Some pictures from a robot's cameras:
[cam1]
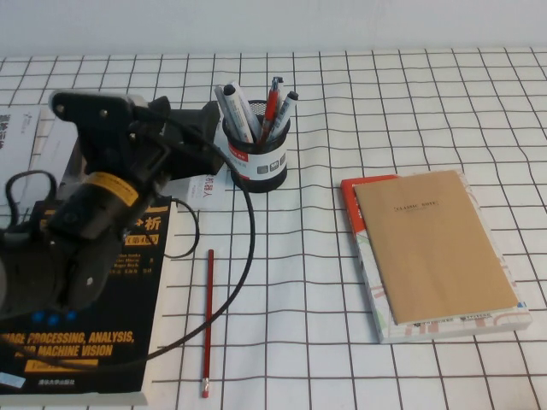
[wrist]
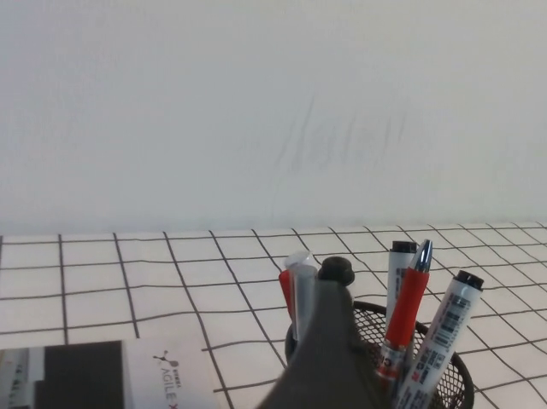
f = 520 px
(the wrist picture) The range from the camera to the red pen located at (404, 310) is 26.6cm.
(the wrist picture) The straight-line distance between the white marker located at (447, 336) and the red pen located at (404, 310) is 2.4cm.
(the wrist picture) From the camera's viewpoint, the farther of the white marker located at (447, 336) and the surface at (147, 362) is the surface at (147, 362).
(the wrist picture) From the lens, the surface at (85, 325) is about 40.7cm away.
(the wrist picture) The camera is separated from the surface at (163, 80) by 47.1cm.
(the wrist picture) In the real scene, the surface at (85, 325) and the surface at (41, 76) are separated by 20.5cm, point to point.
